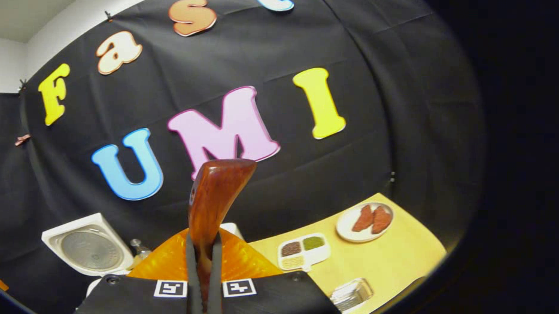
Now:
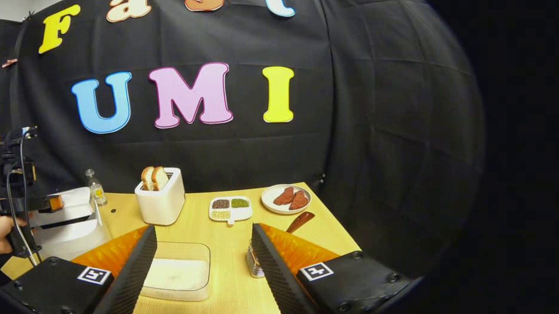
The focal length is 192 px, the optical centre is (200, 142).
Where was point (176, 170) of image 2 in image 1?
[231, 225]
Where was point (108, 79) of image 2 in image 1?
[126, 141]
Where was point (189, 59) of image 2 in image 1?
[206, 93]
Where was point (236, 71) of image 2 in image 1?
[265, 91]
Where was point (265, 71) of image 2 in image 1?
[296, 80]
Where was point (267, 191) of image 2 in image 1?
[341, 218]
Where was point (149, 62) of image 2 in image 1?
[163, 110]
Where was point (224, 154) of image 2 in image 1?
[284, 190]
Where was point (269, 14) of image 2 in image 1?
[268, 13]
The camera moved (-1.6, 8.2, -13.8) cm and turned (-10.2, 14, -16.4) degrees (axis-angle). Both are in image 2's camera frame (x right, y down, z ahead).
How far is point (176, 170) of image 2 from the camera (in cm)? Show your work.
Match in image 1: (231, 225)
Lens distortion: too large to triangulate
Estimated depth ≈ 75.1 cm
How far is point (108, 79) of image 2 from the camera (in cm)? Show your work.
Match in image 1: (126, 141)
Lens distortion: too large to triangulate
Estimated depth ≈ 78.1 cm
